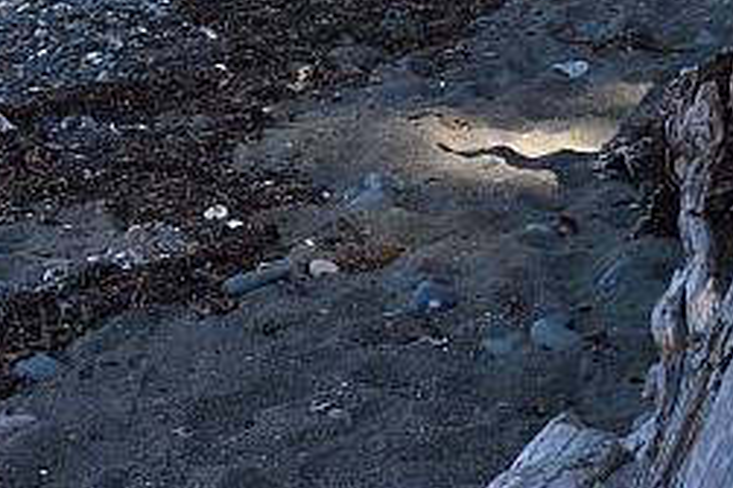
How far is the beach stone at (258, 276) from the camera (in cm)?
536.7
